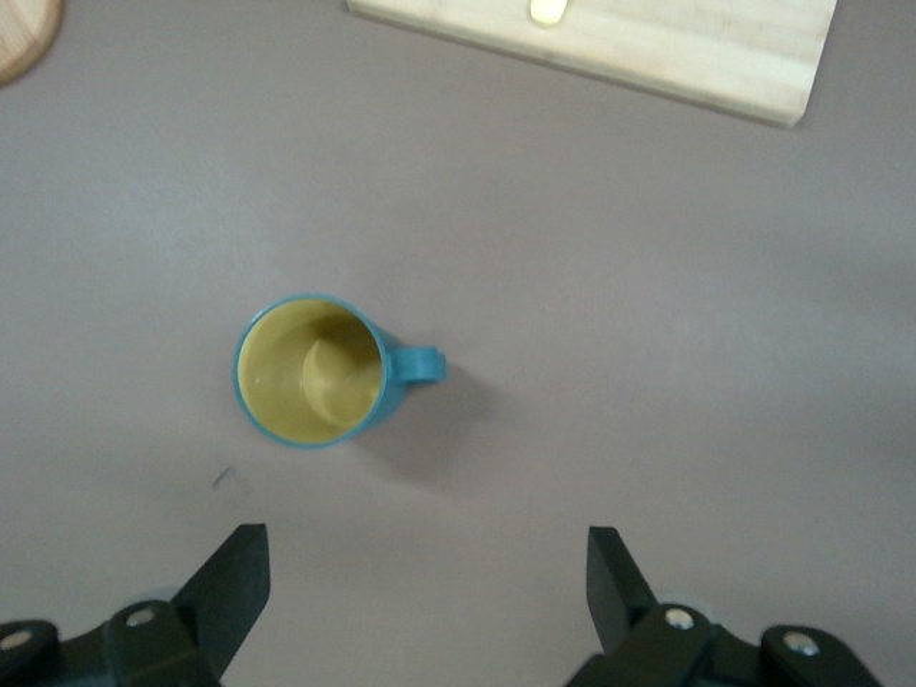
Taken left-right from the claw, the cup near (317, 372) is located 0.091 m to the left.
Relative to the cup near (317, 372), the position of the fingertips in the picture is lower.
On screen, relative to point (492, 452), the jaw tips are lower.
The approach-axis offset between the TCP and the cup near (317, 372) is 0.225 m.
